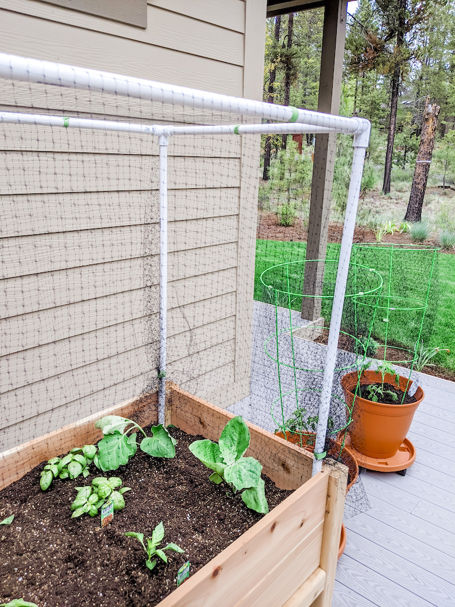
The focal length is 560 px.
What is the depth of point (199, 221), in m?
2.229
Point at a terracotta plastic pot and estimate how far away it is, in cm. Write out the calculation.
Pixel: (378, 416)
Endpoints: (368, 371), (387, 457)
Size in pixels = √((387 - 368)² + (457 - 371)²) = 88 px
Physical size ≈ 32.8 cm
Depth = focal length × physical size / size in pixels = 560 × 32.8 / 88 = 208.7 cm
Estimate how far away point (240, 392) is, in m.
2.646
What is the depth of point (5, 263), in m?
1.719
